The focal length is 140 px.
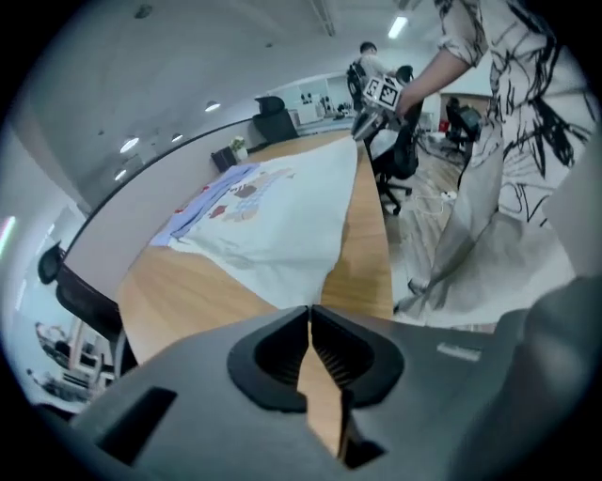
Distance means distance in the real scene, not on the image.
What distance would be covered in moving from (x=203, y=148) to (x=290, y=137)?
81.4 centimetres

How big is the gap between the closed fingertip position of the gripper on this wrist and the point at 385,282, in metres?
0.077

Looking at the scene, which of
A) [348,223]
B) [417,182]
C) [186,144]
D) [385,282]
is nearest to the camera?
[385,282]

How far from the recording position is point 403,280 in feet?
2.603

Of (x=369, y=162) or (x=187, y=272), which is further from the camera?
(x=369, y=162)

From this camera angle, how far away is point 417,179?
150.4cm

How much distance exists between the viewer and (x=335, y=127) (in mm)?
1283

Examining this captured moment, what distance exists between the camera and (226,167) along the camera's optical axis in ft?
2.308

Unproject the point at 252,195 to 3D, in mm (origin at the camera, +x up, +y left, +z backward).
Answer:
(104, 133, -336)

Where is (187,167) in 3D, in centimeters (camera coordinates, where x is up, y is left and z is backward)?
(35.4, 59.8, -55.4)

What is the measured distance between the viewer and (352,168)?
0.308 meters

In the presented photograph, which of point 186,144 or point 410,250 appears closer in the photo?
point 186,144

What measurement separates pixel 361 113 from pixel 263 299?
1.749ft

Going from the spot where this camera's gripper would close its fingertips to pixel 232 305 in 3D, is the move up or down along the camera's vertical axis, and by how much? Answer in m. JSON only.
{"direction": "down", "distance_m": 0.033}

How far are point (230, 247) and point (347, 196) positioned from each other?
0.719ft

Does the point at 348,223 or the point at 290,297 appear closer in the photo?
the point at 290,297

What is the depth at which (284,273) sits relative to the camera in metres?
0.167

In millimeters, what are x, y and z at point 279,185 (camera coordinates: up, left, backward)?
(127, 63, -334)

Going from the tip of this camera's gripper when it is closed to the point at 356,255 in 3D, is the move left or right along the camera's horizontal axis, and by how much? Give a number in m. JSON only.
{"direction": "right", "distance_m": 0.053}

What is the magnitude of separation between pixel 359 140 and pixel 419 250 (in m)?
0.958

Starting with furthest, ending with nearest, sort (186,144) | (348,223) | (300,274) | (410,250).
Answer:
1. (410,250)
2. (186,144)
3. (348,223)
4. (300,274)

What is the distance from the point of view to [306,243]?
19.1 centimetres

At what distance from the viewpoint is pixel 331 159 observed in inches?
14.80

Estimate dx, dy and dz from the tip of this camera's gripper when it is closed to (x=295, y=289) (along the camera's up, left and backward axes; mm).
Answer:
(-5, 19, -41)

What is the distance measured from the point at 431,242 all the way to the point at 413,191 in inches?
30.85

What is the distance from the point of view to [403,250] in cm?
94.2

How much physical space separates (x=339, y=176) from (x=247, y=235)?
0.745 ft
